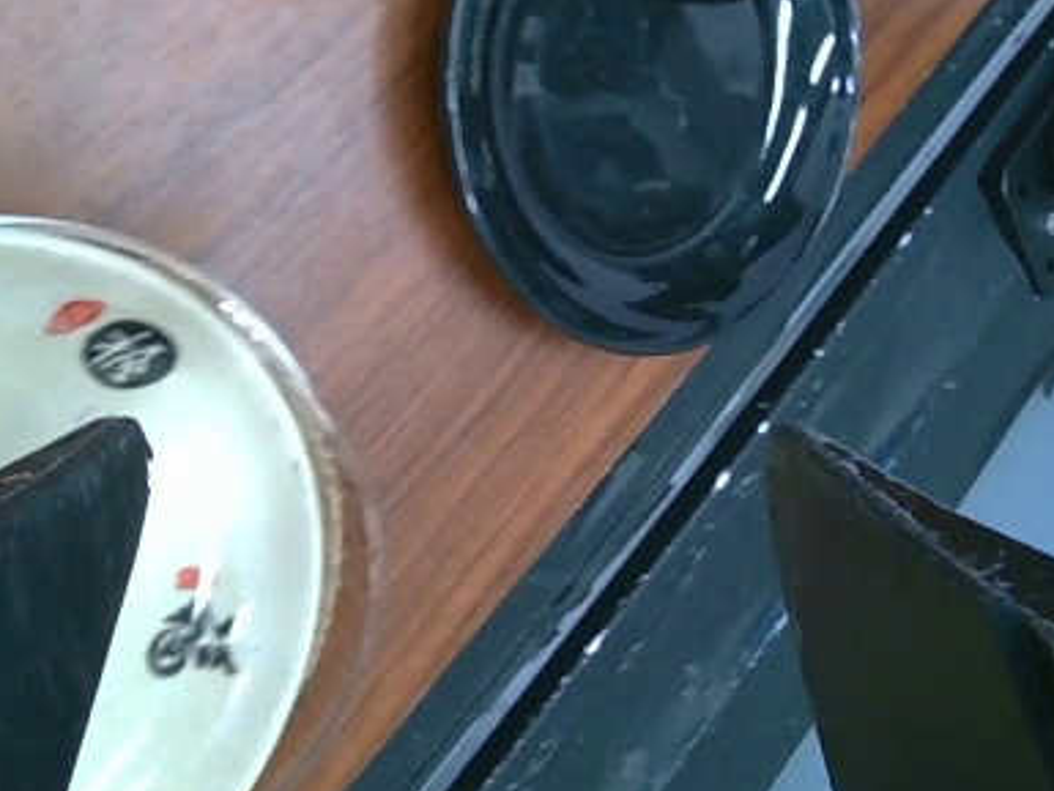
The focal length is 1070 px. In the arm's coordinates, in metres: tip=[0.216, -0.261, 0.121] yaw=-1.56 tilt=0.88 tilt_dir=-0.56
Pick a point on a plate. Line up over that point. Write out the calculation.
Plate: pixel (655, 17)
Spot straight below the gripper: (240, 337)
Offset right in the picture: about 0.130 m
Offset up in the picture: about 0.073 m
Picture right, in the arm's axes = (cos(yaw), sin(yaw)) = (cos(-1.56), sin(-1.56)) = (0.011, -1.000)
Picture up, in the arm's axes = (-sin(yaw), cos(yaw)) = (1.000, 0.011)
Move = offset right * picture right + offset up * picture up = 0.130 * (0.011, -1.000) + 0.073 * (1.000, 0.011) = (0.074, -0.129) m
New position = tip + move = (0.216, -0.261) + (0.074, -0.129) = (0.290, -0.390) m
Length of the move = sqrt(0.074^2 + (-0.129)^2) = 0.149 m
Lined up already (within 0.02 m)? 0.149 >= 0.02, so no
